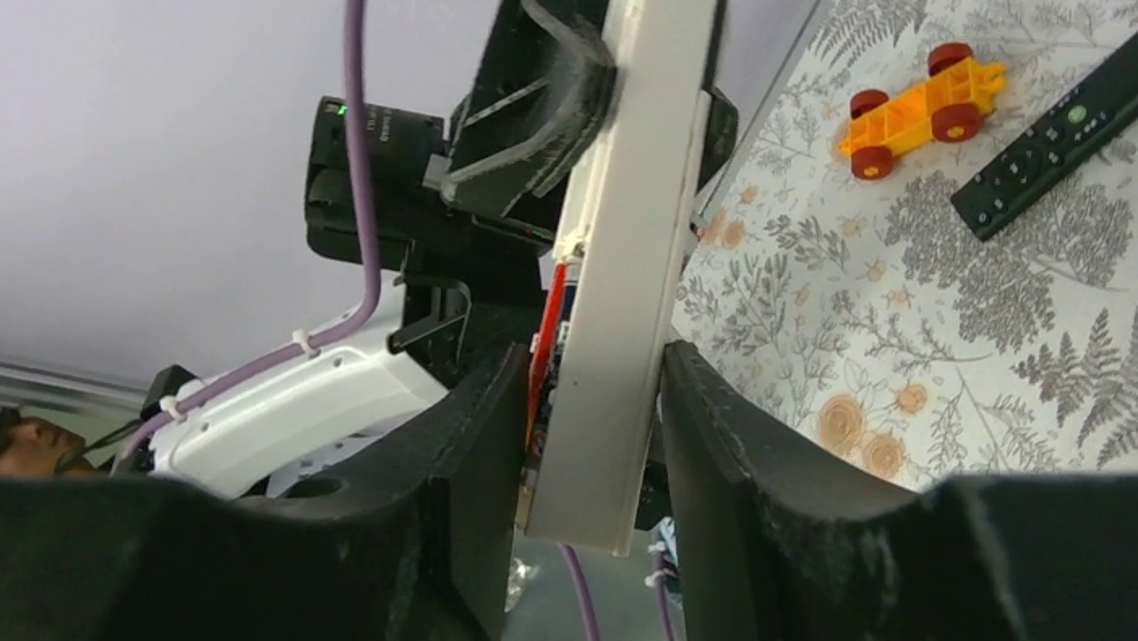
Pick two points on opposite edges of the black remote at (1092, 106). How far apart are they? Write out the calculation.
Real span ≈ 3.5 cm
Opposite edges: (1076, 86), (1116, 136)
Apparent span = √((1116 - 1076)² + (136 - 86)²) = 64 px
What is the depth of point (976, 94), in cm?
42.5
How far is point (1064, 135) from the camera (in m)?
0.375
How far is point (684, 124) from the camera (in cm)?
15.1
